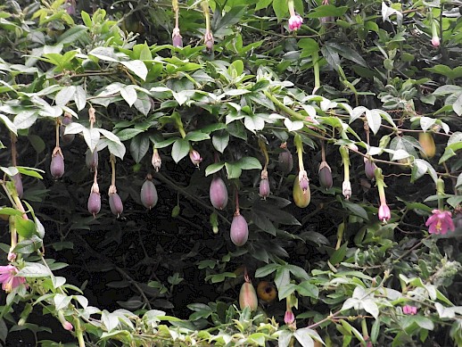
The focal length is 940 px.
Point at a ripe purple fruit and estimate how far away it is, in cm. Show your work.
Pixel: (239, 230)
Endpoints: (237, 211), (240, 245)
Apparent size = sqrt((240 - 237)^2 + (245 - 211)^2) = 34 px
Actual size ≈ 6.7 cm
Depth = focal length * actual size / apparent size = 940 * 6.7 / 34 = 185.2 cm
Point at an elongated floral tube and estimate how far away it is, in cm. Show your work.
Pixel: (345, 172)
Endpoints: (344, 145), (347, 199)
Apparent size = sqrt((347 - 344)^2 + (199 - 145)^2) = 54 px
Actual size ≈ 10.4 cm
Depth = focal length * actual size / apparent size = 940 * 10.4 / 54 = 181.0 cm
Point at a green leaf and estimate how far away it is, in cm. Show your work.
Pixel: (327, 12)
Endpoints: (308, 13), (347, 9)
Apparent size = sqrt((347 - 308)^2 + (13 - 9)^2) = 39 px
Actual size ≈ 8.7 cm
Depth = focal length * actual size / apparent size = 940 * 8.7 / 39 = 209.7 cm
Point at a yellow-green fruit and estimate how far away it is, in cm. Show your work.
Pixel: (301, 194)
Endpoints: (295, 176), (305, 206)
Apparent size = sqrt((305 - 295)^2 + (206 - 176)^2) = 32 px
Actual size ≈ 6.6 cm
Depth = focal length * actual size / apparent size = 940 * 6.6 / 32 = 193.9 cm
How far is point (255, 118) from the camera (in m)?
1.79
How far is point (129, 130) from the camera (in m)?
1.81
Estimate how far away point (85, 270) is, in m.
2.21
